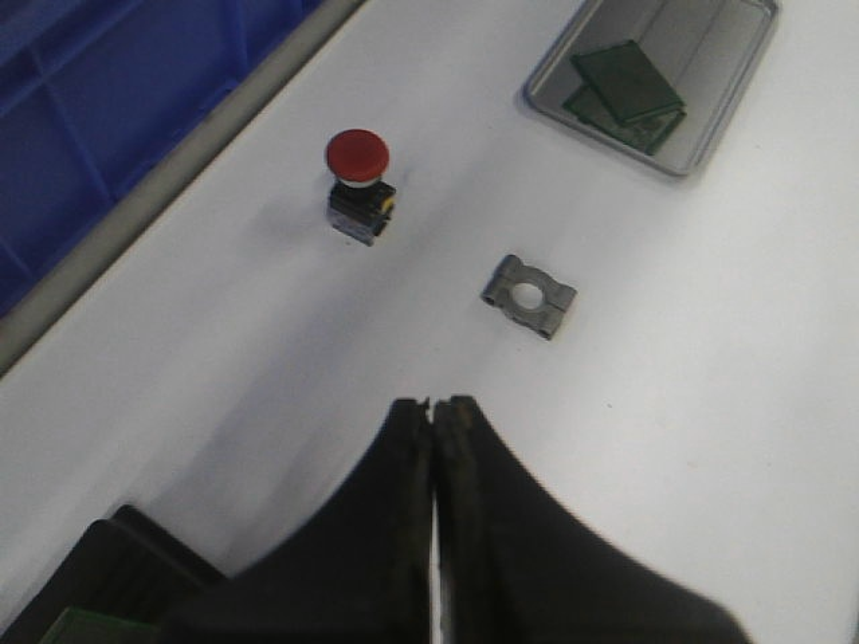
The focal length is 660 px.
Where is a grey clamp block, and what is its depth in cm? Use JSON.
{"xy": [530, 297], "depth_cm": 44.1}
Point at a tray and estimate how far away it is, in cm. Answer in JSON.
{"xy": [705, 46], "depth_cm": 56.3}
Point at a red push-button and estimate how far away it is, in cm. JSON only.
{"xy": [359, 175], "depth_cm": 39.1}
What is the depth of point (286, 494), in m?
0.378
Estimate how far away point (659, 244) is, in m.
0.471
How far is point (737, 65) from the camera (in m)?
0.555
